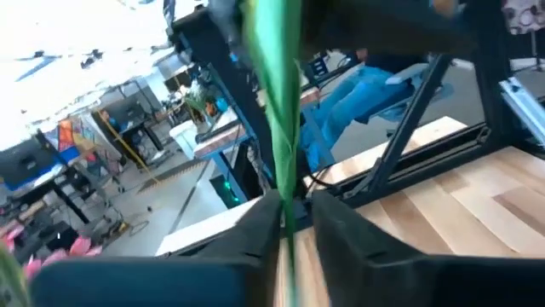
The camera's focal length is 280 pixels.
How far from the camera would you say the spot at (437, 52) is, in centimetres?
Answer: around 11.7 cm
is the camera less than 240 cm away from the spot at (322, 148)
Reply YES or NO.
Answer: YES
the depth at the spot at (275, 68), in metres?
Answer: around 0.091 m
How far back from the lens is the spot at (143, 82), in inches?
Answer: around 190.6 in
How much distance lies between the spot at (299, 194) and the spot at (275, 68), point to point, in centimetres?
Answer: around 42.2 cm
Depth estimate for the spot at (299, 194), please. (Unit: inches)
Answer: around 19.7 in
